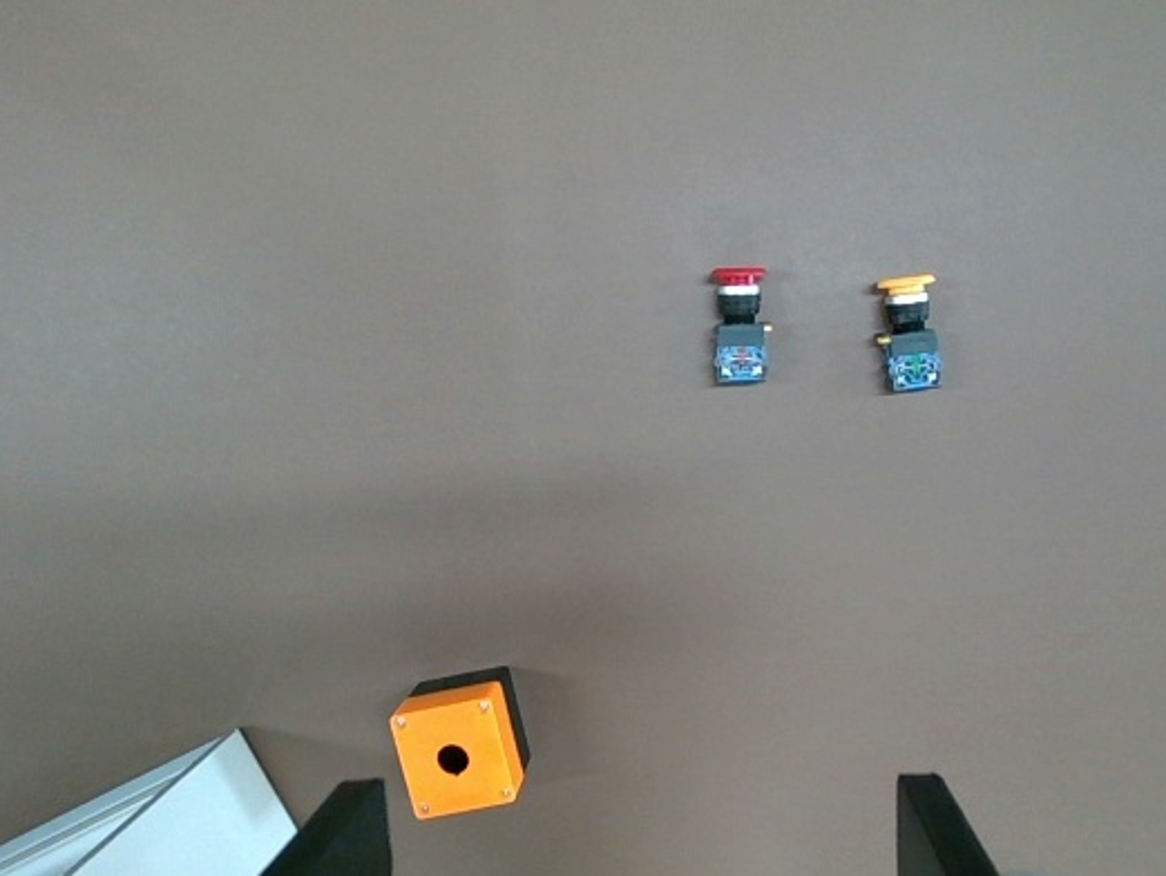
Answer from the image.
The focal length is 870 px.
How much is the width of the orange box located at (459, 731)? around 3.4 inches
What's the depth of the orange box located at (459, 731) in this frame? around 23.1 inches
